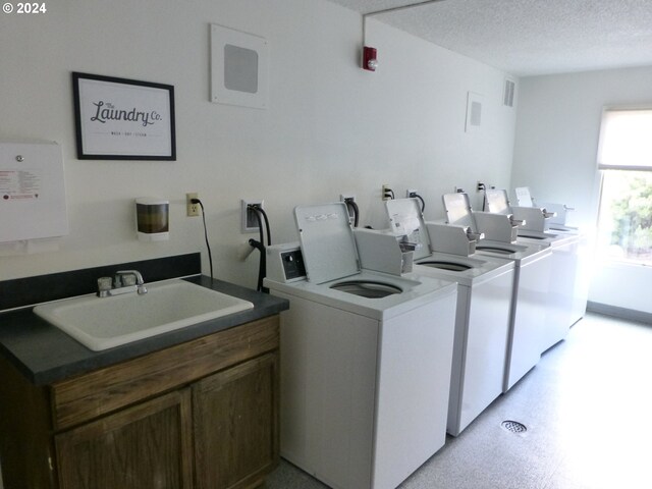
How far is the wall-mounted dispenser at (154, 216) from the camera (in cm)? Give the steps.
Endpoints: (152, 197), (152, 240)
Real span ≈ 18.5 cm
Apparent span = 240 − 197 = 43 px
Focal length ≈ 460 px
Distance from the camera = focal length × real span / apparent span = 460 × 18.5 / 43 = 197.9 cm
